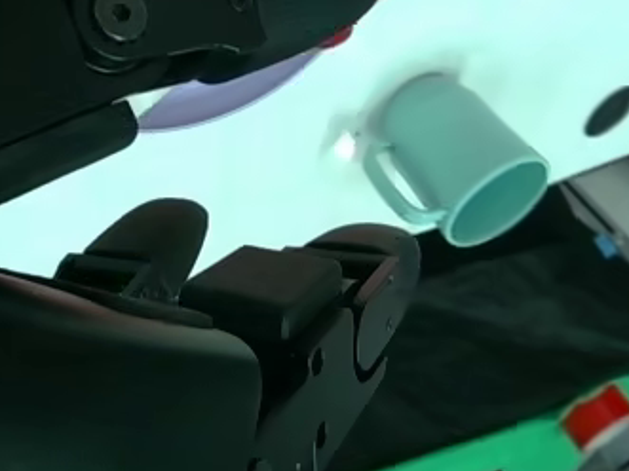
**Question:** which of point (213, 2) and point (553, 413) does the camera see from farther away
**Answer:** point (553, 413)

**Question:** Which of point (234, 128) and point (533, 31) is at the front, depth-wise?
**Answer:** point (234, 128)

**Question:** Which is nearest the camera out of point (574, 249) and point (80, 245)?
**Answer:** point (80, 245)

